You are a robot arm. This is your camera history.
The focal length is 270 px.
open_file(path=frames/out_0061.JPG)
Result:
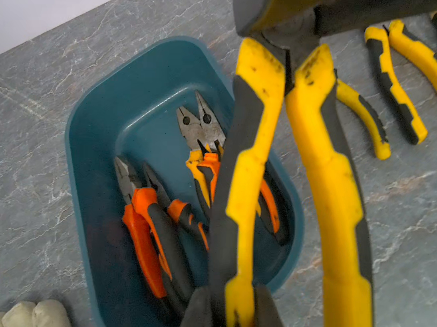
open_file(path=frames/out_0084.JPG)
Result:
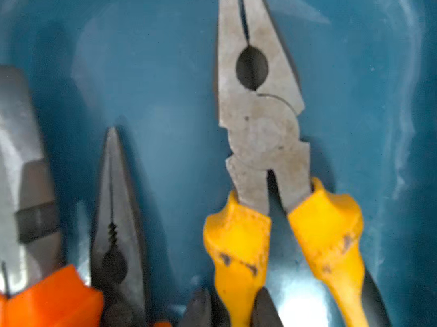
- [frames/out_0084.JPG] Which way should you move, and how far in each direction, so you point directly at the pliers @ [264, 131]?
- 1.2cm to the right, 5.8cm up
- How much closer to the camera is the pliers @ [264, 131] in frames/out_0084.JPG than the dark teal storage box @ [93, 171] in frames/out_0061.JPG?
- 19.2cm
